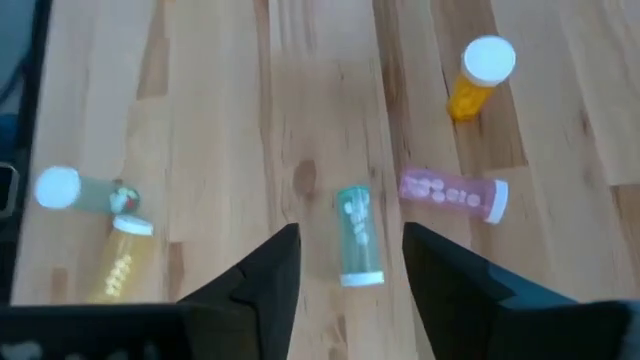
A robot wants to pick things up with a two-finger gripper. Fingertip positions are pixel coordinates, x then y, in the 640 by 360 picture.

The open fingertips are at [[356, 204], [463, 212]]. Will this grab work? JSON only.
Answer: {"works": false, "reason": "slips"}

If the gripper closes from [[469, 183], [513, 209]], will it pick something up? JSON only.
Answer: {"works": true}

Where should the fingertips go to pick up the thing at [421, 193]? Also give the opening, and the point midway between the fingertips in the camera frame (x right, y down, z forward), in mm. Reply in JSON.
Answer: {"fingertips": [[401, 195], [514, 201]], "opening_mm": 71, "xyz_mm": [85, 12, 213]}

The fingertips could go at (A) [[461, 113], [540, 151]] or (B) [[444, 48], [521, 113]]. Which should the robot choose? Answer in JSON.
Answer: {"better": "B", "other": "finger_hits_object"}

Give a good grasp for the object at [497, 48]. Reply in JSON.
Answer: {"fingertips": [[436, 70], [512, 102]]}

